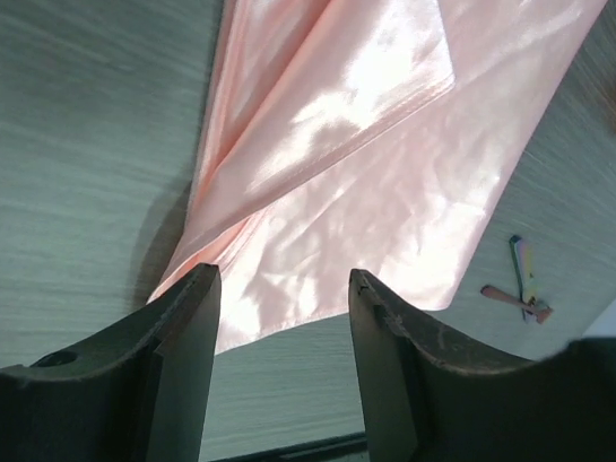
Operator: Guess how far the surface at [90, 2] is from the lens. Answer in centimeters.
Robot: 14.4 centimeters
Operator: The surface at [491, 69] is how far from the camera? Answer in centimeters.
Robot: 26.8 centimeters
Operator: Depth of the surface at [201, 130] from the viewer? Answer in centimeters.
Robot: 19.2 centimeters
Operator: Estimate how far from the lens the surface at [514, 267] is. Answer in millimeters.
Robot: 460 millimeters
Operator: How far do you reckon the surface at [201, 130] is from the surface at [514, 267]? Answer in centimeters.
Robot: 38.0 centimeters
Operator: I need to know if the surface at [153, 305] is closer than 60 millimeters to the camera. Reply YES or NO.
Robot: NO
